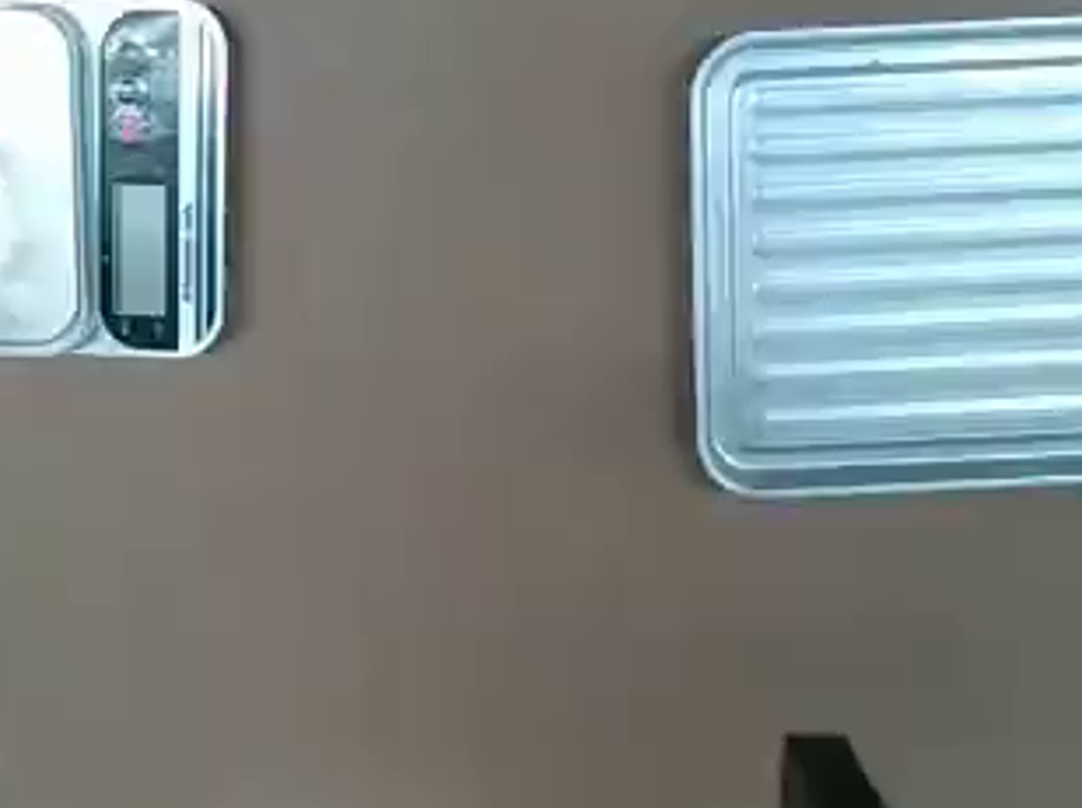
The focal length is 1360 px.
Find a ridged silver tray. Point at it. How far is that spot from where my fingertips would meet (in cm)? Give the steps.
Where the fingertips would meet: at (392, 757), depth ≈ 15.6 cm
Ridged silver tray: at (999, 246), depth ≈ 57.7 cm
Forward = object depth - fingertip depth = 57.7 - 15.6 = 42.1 cm
Right of the fingertips ≈ 23.6 cm
Down from the fingertips ≈ -8.0 cm
Total distance = √(forward² + right² + down²) = √(42.1² + 23.6² + (-8.0)²) = 48.9 cm
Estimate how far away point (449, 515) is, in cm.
59.9
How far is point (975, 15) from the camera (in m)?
0.562
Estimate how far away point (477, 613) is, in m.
0.607
